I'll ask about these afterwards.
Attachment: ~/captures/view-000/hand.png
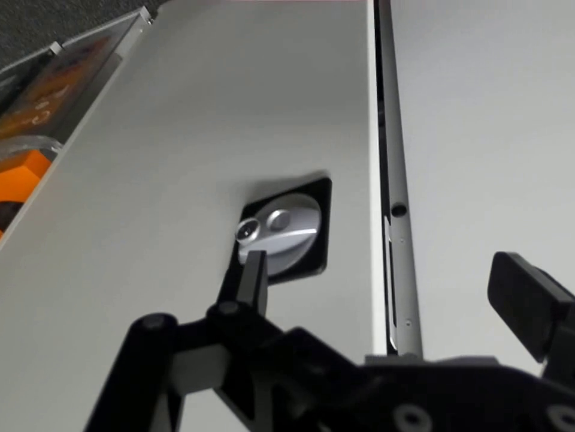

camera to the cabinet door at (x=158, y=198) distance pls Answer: 18.8 in
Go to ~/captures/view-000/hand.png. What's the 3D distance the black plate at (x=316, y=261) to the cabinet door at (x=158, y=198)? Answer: 10.4 in
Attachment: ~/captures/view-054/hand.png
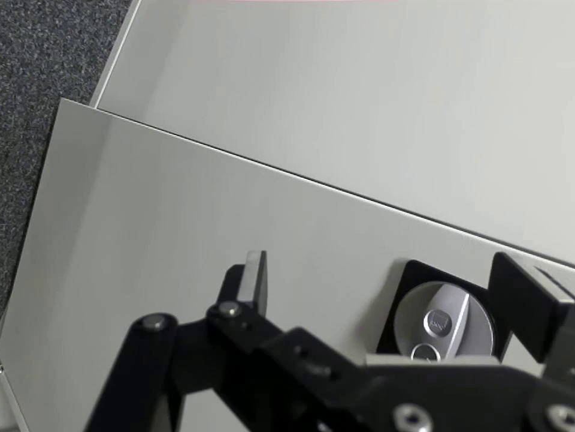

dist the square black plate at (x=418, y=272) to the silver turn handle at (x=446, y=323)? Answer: 1.7 in
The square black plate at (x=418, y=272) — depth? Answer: 12.6 in
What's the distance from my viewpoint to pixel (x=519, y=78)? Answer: 14.8 in
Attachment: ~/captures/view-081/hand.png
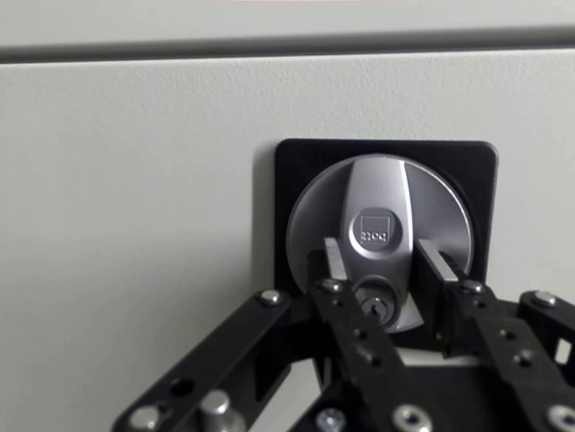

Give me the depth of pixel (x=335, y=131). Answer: 6.7 in
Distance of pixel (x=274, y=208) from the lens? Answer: 7.1 in
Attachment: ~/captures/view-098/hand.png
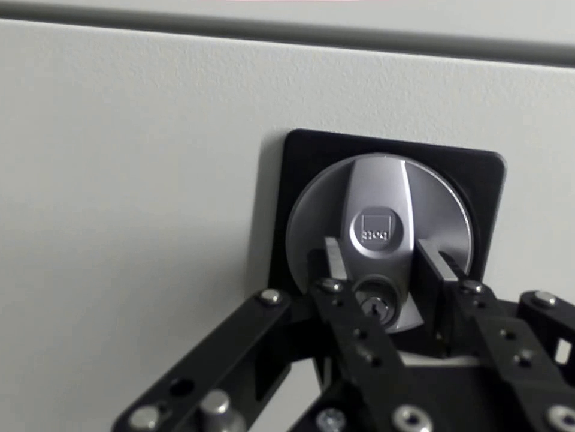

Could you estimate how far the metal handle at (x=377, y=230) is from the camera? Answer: 6.4 in
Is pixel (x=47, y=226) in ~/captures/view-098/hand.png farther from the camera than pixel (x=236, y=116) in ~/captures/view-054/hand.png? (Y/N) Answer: N
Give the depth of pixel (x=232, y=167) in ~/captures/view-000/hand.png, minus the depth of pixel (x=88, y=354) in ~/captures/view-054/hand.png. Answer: -9.9 in
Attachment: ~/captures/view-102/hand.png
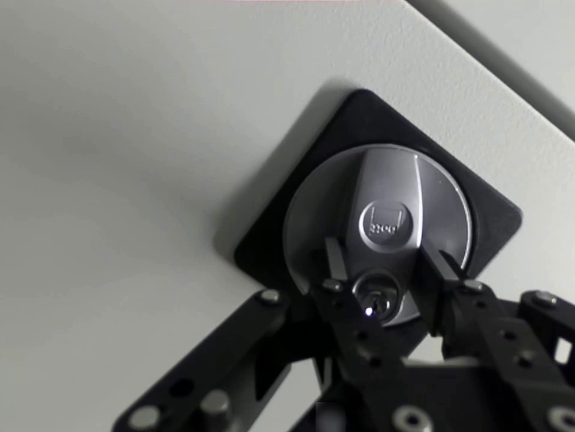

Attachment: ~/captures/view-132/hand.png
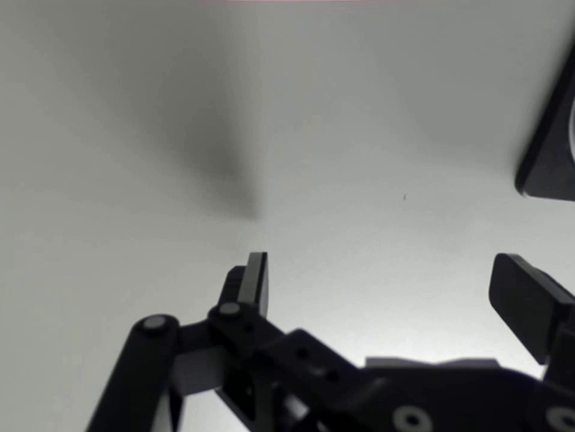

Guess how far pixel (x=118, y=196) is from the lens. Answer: 6.5 in
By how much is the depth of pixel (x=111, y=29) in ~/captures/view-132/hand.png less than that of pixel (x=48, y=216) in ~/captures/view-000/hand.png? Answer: 19.7 in
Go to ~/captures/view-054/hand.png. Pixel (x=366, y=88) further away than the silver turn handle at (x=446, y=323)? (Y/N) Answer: Y
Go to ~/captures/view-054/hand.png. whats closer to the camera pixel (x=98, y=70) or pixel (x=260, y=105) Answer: pixel (x=260, y=105)
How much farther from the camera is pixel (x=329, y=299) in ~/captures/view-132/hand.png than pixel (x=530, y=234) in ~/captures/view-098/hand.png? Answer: 1.2 in
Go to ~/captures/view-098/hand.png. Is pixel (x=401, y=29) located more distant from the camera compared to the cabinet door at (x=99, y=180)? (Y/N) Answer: N
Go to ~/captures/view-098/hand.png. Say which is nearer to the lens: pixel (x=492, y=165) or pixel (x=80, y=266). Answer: pixel (x=492, y=165)
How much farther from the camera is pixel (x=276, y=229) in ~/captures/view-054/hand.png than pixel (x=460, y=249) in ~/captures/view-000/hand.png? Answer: 4.2 in
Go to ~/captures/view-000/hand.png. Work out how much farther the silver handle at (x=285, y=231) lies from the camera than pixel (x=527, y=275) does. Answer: 6.5 in
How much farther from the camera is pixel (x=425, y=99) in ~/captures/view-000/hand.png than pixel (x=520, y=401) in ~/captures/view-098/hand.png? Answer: 14.6 in
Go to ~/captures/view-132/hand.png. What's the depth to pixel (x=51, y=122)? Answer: 5.9 in
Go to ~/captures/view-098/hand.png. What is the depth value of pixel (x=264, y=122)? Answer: 6.9 in
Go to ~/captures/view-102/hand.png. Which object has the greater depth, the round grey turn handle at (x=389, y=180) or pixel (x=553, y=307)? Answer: the round grey turn handle at (x=389, y=180)
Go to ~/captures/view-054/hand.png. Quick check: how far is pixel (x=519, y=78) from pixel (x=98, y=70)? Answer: 37.2 in
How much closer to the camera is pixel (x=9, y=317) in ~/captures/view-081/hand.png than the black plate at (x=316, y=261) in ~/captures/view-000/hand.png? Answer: 2.4 in
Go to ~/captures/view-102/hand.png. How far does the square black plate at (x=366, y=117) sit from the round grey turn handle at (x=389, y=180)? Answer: 1.0 in
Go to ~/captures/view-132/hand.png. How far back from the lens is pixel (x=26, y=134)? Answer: 6.0 in
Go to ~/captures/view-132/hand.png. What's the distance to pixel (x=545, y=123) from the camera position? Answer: 5.9 in
